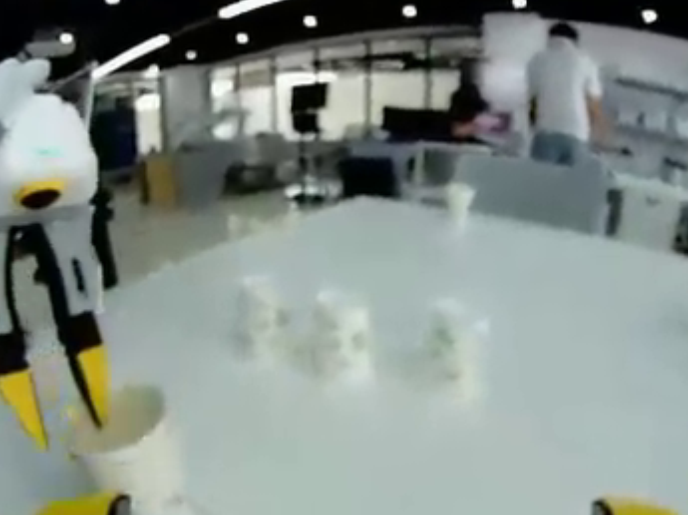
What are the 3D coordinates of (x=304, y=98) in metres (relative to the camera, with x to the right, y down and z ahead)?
(-0.484, -1.933, 4.880)

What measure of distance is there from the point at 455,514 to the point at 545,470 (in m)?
0.088

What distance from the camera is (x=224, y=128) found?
220.40 inches

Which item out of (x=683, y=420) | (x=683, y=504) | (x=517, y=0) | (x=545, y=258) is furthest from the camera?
(x=517, y=0)

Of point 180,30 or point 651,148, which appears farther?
point 180,30

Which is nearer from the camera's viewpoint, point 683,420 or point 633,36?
point 683,420

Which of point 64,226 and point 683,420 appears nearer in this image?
point 64,226

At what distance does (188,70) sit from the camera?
17.358 ft

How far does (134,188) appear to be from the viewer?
5263 millimetres

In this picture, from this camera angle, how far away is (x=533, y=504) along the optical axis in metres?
0.242

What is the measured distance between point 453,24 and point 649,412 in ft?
18.785

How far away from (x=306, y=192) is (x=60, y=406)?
505.7 centimetres

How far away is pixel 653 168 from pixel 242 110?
208.84 inches

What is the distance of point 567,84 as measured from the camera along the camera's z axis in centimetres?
199.9

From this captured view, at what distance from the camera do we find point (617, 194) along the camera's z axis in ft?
7.477

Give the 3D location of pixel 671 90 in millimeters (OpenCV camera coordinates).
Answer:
(3561, -2028, 3416)

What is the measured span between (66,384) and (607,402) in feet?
1.939

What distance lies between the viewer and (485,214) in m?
1.128

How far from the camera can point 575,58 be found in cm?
192.3

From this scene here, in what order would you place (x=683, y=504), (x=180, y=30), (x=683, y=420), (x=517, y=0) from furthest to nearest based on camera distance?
(x=180, y=30) → (x=517, y=0) → (x=683, y=420) → (x=683, y=504)

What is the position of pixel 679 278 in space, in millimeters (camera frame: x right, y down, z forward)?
(696, 16, 683)

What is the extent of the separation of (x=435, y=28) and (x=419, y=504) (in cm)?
587.8

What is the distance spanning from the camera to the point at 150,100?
5157mm
